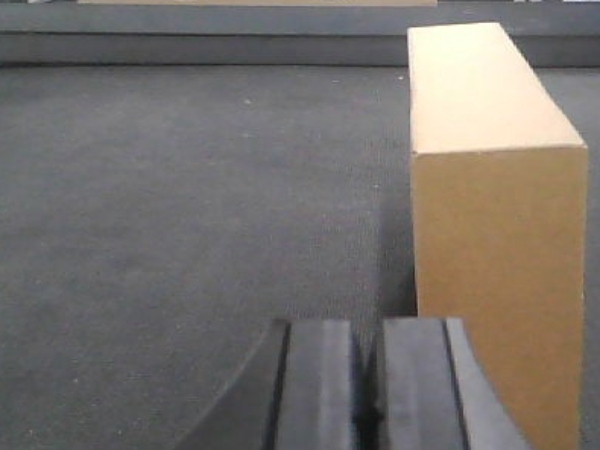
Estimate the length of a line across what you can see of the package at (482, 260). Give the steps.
True size: about 5.4 cm
Edges: (415, 262), (582, 259)
Size in pixels = sqrt((582 - 415)^2 + (262 - 259)^2) = 167 px
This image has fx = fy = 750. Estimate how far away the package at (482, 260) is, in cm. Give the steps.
Depth = focal length * true size / size in pixels = 750 * 5.4 / 167 = 24.3 cm
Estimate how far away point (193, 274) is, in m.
0.470
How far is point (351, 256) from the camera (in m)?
0.487
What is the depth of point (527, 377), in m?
0.275
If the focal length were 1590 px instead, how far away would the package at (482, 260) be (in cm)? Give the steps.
Depth = focal length * true size / size in pixels = 1590 * 5.4 / 167 = 51.4 cm
